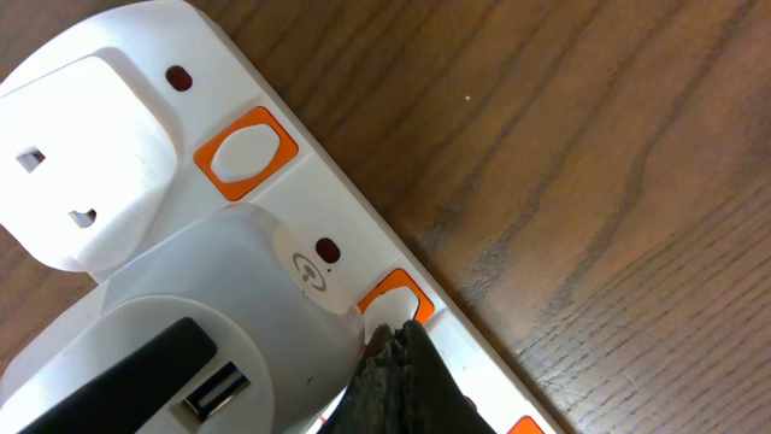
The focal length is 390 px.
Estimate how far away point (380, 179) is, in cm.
11.9
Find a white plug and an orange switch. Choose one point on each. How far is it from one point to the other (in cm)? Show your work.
White plug: pixel (87, 145), depth ≈ 9.1 cm
Orange switch: pixel (253, 146), depth ≈ 9.7 cm
Gap in the image plane ≈ 3.7 cm
Depth gap = 9.7 - 9.1 = 0.6 cm
Distance = √(gap in the image plane² + depth gap²) = √(3.7² + 0.6²) = 3.7 cm
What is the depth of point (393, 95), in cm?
11.6
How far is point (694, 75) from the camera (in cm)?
11.1
